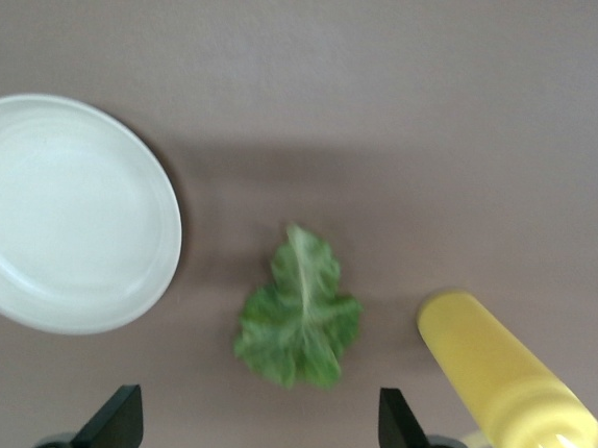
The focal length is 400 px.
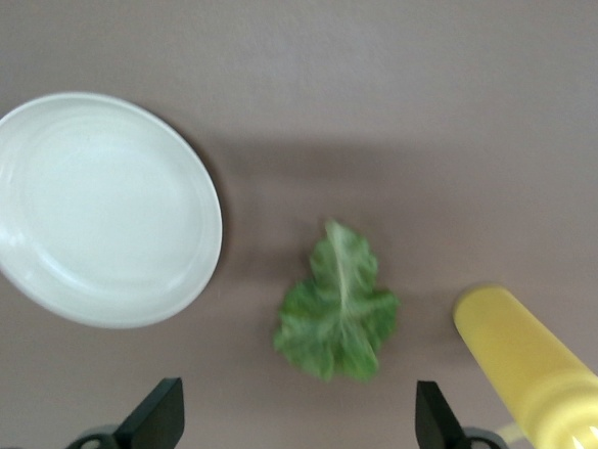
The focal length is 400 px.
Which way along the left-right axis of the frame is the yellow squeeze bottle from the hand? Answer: right
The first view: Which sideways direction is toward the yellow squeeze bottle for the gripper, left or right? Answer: right
